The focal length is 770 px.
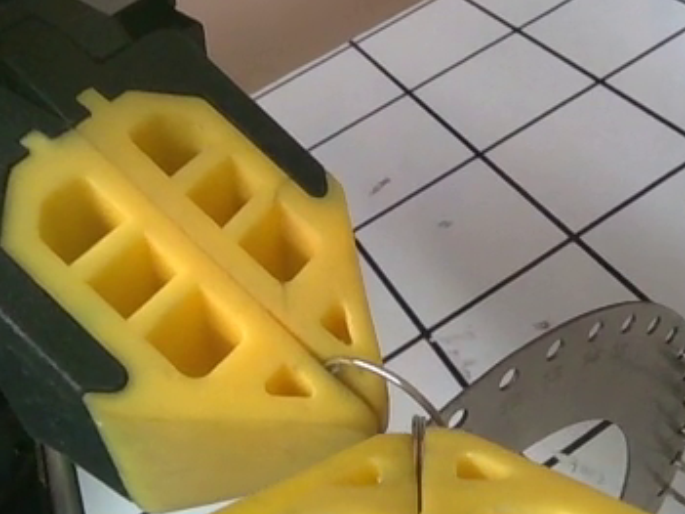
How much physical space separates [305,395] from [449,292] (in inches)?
12.95

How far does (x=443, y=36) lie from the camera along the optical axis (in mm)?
607

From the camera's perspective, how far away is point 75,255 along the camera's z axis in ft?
0.380

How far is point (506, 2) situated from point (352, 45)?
0.438 feet

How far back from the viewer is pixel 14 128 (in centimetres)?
11.7

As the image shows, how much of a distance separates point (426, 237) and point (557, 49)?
19.2cm

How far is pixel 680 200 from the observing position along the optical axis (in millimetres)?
419

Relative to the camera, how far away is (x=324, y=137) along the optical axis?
568 millimetres

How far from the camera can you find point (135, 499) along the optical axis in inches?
4.63

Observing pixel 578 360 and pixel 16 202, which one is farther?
pixel 578 360

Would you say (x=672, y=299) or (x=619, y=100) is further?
(x=619, y=100)

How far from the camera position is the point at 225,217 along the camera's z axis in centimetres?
12.4

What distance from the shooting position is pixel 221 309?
4.38 inches

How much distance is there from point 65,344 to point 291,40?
2.075 ft

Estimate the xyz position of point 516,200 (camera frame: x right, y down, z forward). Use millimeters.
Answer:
(106, -35, 462)

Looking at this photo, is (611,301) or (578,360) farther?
(611,301)

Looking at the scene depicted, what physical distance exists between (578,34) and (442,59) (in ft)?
0.345

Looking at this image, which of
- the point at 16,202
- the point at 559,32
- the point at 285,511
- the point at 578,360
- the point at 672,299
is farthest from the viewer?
the point at 559,32

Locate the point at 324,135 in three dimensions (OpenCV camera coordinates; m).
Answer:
(-0.012, -0.090, 0.569)

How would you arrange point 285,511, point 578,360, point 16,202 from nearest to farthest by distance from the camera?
point 285,511 < point 16,202 < point 578,360

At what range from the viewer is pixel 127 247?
0.111 m

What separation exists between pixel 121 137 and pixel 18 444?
363mm

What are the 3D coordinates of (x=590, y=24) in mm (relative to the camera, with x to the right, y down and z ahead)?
(186, -174, 554)
